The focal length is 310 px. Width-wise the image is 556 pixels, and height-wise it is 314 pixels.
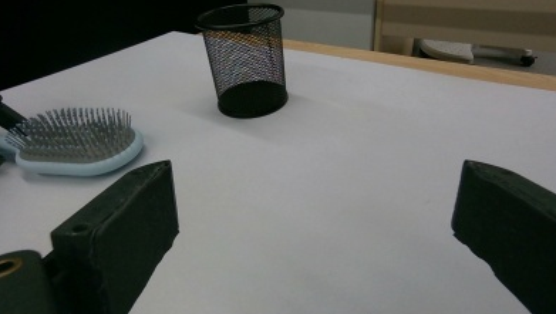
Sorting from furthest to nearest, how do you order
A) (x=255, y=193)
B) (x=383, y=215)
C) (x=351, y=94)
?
(x=351, y=94) → (x=255, y=193) → (x=383, y=215)

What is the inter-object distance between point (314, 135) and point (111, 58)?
1.474ft

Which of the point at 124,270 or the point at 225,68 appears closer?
the point at 124,270

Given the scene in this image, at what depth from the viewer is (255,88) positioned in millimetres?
315

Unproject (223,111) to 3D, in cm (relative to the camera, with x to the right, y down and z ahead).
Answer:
(-5.9, -5.0, 34.3)

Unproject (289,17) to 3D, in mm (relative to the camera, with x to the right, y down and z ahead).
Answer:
(60, -733, 1610)

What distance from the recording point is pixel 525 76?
0.38m

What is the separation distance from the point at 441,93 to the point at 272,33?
19.4 cm

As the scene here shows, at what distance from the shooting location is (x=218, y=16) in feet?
1.08

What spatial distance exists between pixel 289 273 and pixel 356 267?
39 millimetres

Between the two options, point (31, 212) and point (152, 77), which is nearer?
point (31, 212)

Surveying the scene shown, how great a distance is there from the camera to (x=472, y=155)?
0.24 meters

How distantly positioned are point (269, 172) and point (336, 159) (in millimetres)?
57

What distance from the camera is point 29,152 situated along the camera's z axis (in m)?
0.28

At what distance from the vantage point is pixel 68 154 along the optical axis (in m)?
0.27

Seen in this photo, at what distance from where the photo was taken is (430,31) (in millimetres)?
1284

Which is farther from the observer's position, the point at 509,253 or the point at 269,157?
the point at 269,157

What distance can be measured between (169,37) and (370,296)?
62.3 cm

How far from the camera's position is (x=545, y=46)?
1.07m

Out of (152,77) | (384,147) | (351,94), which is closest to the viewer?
(384,147)

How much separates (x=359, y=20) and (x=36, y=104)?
4.364 ft

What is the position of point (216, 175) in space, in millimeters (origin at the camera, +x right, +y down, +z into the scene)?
(-51, 15, 262)

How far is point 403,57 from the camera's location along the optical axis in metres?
0.48
